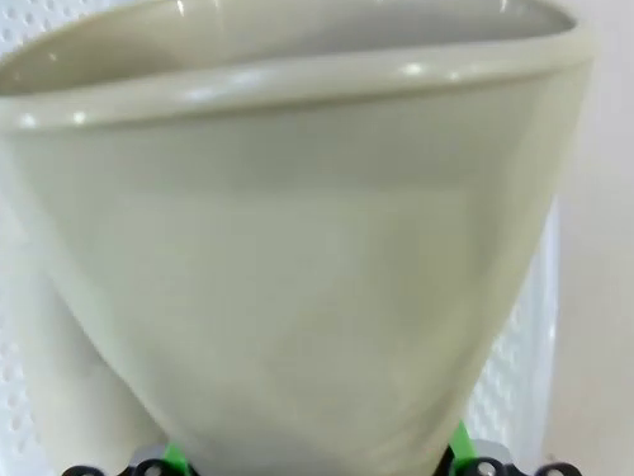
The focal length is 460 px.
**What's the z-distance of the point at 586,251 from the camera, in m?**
0.166

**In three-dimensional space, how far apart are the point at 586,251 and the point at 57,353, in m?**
0.274

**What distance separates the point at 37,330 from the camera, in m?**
0.235

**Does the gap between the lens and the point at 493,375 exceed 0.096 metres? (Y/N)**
Y

